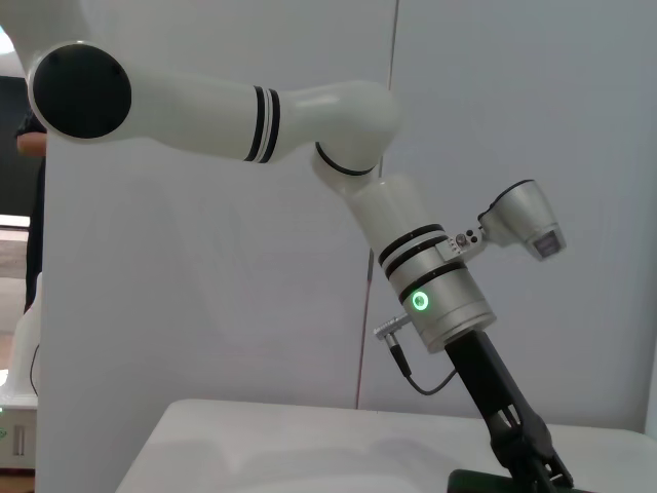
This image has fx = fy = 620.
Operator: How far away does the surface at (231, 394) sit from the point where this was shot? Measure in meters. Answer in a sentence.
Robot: Seen from the camera, the surface at (231, 394) lies at a depth of 0.729 meters.
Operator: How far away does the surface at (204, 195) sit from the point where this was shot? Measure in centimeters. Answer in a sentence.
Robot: From where the picture was taken, the surface at (204, 195) is about 70.8 centimeters away.
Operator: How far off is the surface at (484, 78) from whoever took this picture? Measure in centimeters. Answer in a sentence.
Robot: Looking through the camera, the surface at (484, 78) is about 71.9 centimeters away.
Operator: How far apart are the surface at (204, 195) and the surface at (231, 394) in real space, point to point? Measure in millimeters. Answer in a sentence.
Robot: A string stretched from the surface at (204, 195) to the surface at (231, 394) would measure 234 millimeters.
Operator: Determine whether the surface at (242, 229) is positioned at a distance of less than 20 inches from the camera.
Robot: no
